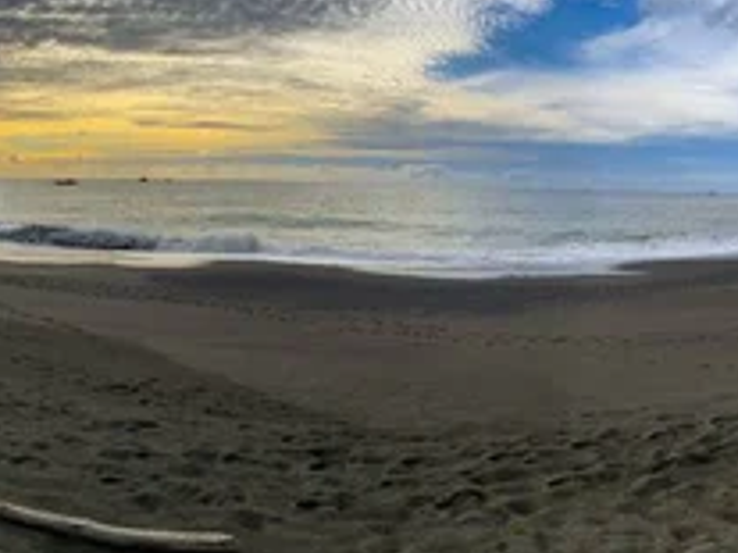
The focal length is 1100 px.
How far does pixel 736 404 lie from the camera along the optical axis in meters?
11.2

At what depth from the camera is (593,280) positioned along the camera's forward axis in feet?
91.3

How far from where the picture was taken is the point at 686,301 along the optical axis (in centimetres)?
2399

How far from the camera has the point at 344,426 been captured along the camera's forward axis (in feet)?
35.5

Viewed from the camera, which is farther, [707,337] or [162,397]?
[707,337]

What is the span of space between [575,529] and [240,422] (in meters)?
4.28

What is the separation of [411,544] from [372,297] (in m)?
16.0

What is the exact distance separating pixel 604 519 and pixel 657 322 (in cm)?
1340

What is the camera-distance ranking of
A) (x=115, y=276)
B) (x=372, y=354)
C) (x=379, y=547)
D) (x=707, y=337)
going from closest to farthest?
(x=379, y=547)
(x=372, y=354)
(x=707, y=337)
(x=115, y=276)

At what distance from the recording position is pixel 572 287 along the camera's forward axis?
25.8 m

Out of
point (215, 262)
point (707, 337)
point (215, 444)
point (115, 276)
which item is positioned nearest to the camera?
point (215, 444)

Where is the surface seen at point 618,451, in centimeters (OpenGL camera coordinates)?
(200, -144, -940)

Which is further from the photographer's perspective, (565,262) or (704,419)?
(565,262)

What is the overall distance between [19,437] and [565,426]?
5.03m

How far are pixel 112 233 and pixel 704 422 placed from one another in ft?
108

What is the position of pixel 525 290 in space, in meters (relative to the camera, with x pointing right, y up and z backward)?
(3.36, -0.32, -24.94)

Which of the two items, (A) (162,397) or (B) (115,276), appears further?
(B) (115,276)

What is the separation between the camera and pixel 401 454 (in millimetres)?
9565

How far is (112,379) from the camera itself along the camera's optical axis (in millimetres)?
12575

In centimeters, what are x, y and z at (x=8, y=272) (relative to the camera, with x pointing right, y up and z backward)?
(-904, 9, -2658)

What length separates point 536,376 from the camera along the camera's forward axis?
13850 mm

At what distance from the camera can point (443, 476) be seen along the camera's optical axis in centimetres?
881

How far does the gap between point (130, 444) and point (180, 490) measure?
145 cm
